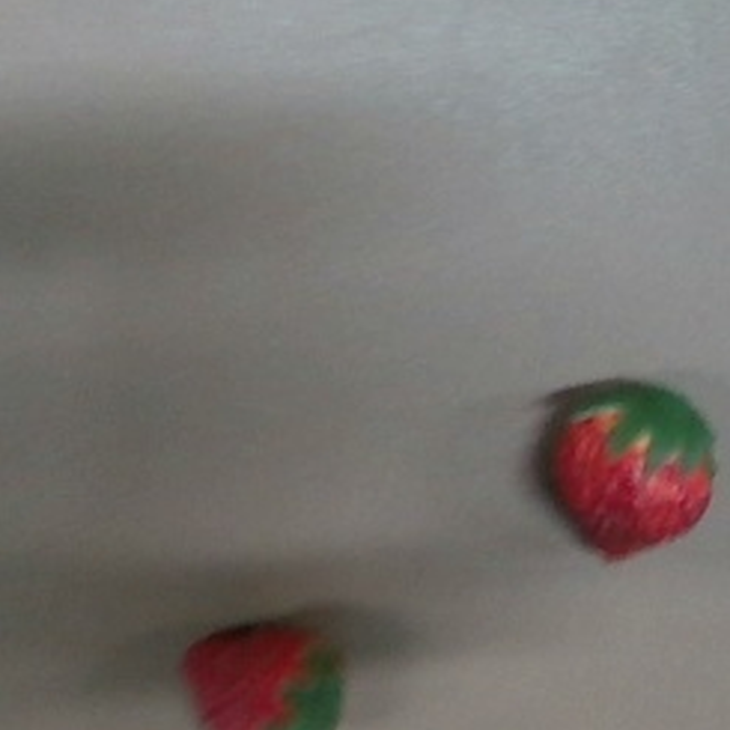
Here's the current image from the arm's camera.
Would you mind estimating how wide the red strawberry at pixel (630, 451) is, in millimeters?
32
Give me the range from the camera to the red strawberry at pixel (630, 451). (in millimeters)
225
